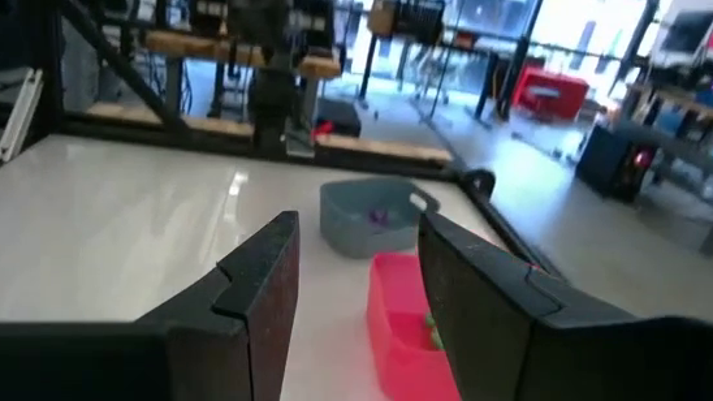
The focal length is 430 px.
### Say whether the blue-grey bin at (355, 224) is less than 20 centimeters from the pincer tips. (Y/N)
N

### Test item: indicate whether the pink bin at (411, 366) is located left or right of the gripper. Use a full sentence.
Aligning the TCP with the pink bin at (411, 366) requires a shift to the right.

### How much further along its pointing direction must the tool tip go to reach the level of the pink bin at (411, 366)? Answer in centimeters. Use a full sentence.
The along-axis distance from the fingertips to the pink bin at (411, 366) works out to 15.4 centimeters.

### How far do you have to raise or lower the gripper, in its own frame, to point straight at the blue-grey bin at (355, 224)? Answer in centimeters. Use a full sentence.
The gripper's vertical error to the blue-grey bin at (355, 224), expressed in its own frame, is 18.8 centimeters down.

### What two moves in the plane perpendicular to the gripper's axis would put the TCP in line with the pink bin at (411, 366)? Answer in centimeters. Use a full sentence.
To line the gripper up with the pink bin at (411, 366) in its own frame, it should move 5.2 centimeters right and 20.1 centimeters down.

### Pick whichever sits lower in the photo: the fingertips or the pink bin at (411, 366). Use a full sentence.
The pink bin at (411, 366) is lower in the photo.

